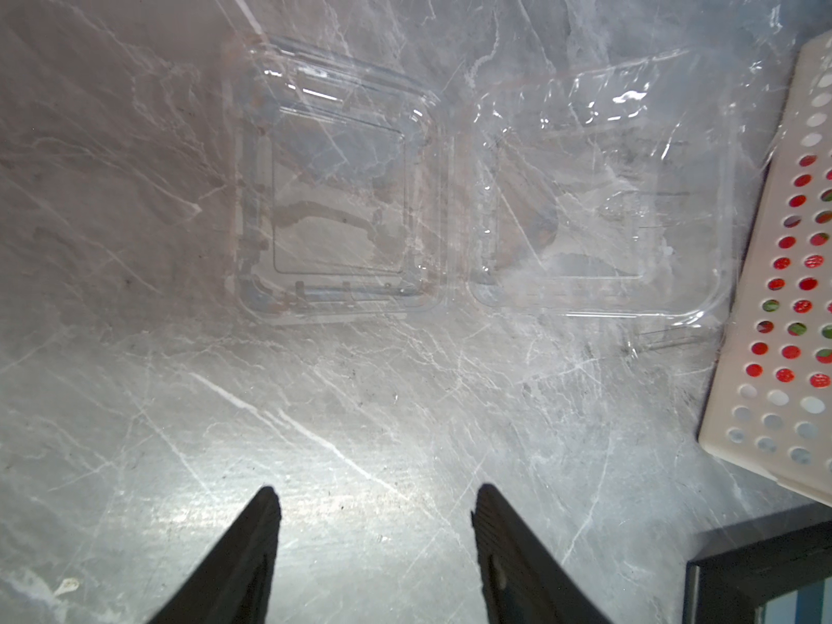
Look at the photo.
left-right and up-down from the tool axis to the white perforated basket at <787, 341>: Right 0.267 meters, down 0.035 meters.
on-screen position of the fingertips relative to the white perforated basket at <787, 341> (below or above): Below.
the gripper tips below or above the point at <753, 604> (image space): Above.
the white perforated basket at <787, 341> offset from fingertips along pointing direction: 0.133 meters.
